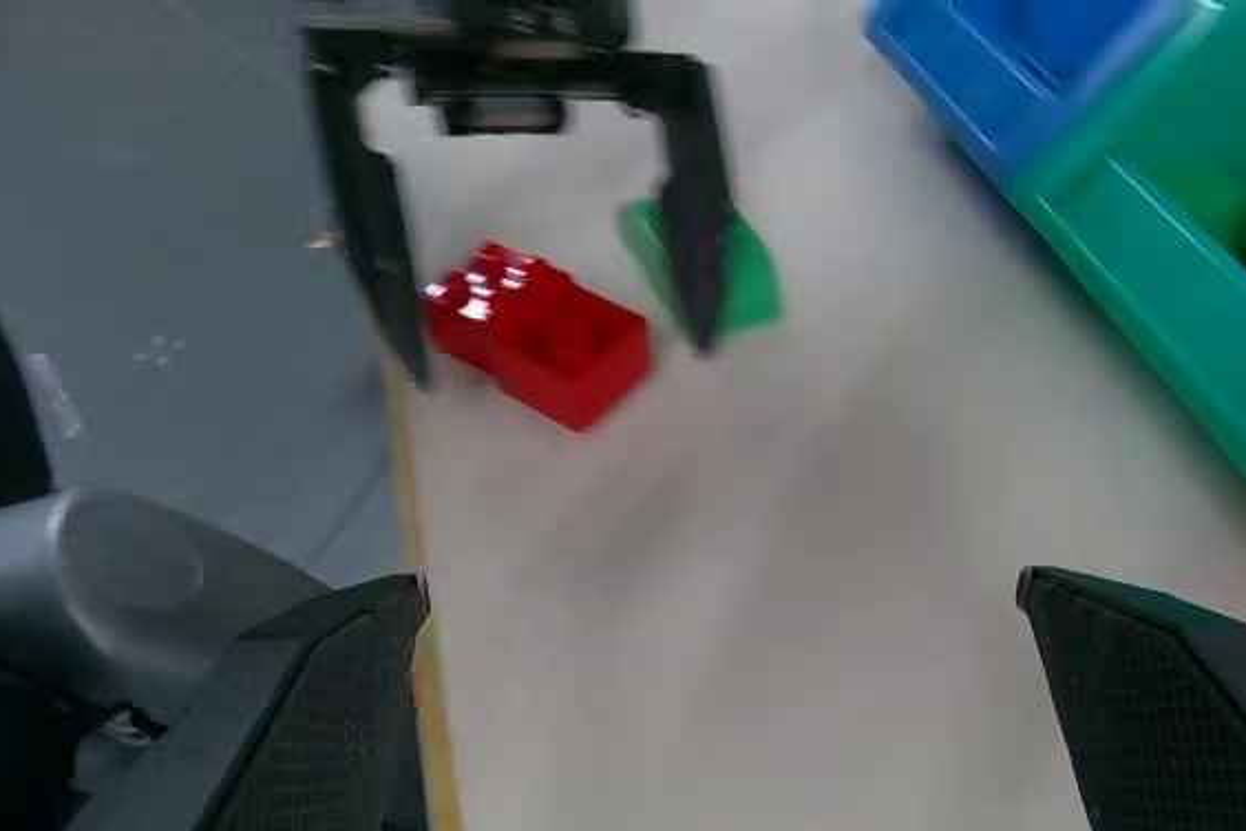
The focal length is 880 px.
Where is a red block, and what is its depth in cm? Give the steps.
Position in the image: (537, 337)
Opposite edges: (442, 279), (634, 388)
Apparent size = √((634 − 442)² + (388 − 279)²) = 221 px
True size ≈ 6.2 cm
Distance from the camera = focal length × true size / apparent size = 880 × 6.2 / 221 = 24.7 cm
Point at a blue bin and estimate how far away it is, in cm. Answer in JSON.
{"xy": [986, 76], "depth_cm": 26.3}
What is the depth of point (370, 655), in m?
0.085
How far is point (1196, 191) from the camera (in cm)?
24.7
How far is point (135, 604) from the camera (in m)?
0.318
